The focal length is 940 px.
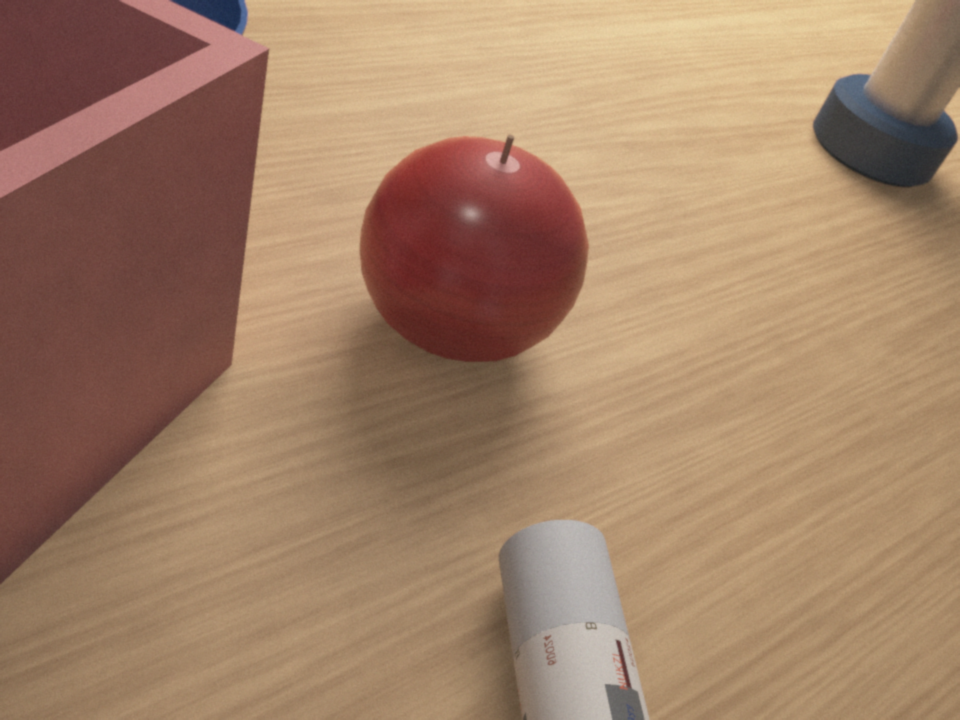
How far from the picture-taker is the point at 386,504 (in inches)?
11.95

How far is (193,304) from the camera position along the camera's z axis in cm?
27.9

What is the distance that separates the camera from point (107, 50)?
25.8cm

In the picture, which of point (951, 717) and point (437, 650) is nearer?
point (437, 650)

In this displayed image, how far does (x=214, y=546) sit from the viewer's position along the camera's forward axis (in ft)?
0.91

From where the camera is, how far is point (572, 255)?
0.32 meters

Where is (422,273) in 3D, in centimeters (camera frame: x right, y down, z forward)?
(-1.9, -2.9, 31.2)

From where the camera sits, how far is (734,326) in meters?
0.42

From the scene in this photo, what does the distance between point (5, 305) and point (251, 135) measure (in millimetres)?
90

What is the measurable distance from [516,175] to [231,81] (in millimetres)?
110

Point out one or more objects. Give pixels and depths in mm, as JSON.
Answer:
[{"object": "battery", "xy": [568, 626], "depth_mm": 251}]

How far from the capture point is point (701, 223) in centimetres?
48.3

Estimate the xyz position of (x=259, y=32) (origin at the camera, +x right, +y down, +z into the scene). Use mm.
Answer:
(-118, -175, 504)

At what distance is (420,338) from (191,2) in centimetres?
24.7

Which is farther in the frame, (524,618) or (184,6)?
(184,6)

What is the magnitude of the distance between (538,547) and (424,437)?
7.4 centimetres

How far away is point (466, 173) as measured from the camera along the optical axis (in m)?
0.32

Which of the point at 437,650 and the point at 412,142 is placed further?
the point at 412,142
